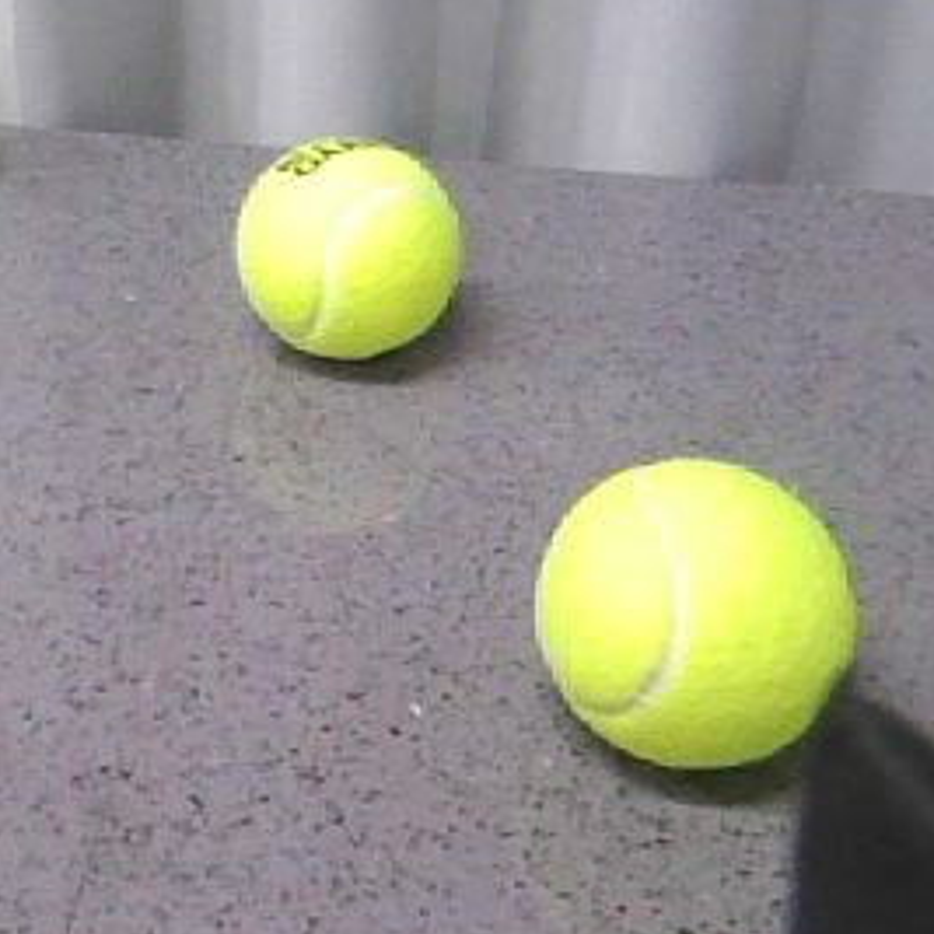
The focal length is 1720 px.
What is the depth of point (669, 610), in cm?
35.5
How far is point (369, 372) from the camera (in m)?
0.521
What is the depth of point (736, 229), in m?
0.608
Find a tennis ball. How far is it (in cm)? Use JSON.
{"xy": [694, 596], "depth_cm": 35.4}
